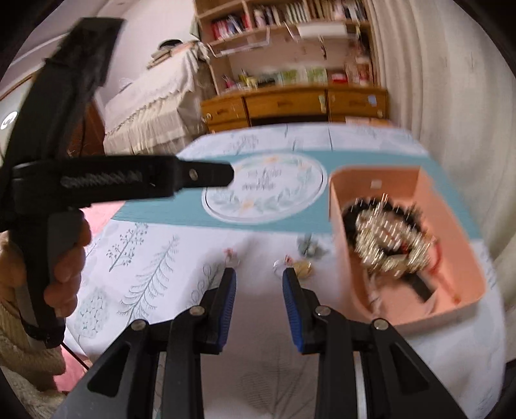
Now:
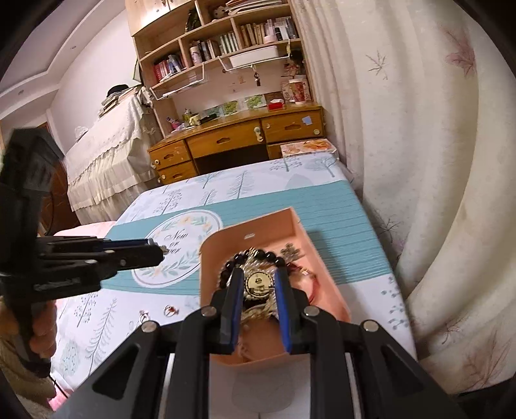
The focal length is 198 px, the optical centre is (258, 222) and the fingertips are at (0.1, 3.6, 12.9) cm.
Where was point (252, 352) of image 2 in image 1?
[387, 308]
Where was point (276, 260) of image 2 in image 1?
[406, 216]
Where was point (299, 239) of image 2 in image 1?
[421, 202]
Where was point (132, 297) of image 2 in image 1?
[206, 234]
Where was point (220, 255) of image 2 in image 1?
[343, 196]
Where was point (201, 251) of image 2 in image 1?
[331, 185]
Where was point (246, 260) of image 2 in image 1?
[374, 209]
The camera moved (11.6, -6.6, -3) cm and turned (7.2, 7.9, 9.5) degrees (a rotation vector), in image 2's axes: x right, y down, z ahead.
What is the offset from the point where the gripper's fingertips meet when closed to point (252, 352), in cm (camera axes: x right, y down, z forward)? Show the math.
Same point in image 1: (387, 308)
Lens distortion: too large to triangulate
Depth by eye ≈ 16.4 cm
Right of the camera ≈ -0.7 cm
Down from the camera ≈ 12.9 cm
Offset = (right, down, depth) - fingertips = (-0.7, 12.9, 16.4) - (0.1, 3.6, 12.9) = (-0.8, 9.3, 3.5) cm
Between the fingers? no
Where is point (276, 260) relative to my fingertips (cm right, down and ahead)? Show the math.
Same point in image 1: (406, 216)
Lens distortion: too large to triangulate
Depth by eye ≈ 23.2 cm
Right of the camera = (x - centre x) · depth / focal length = (276 - 258) · 23.2 / 198 = 2.1 cm
Down from the camera = (y - centre y) · depth / focal length = (260 - 222) · 23.2 / 198 = 4.5 cm
Offset = (right, down, depth) - fingertips = (2.1, 4.5, 23.2) - (0.1, 3.6, 12.9) = (2.0, 0.9, 10.3) cm
Between the fingers? no
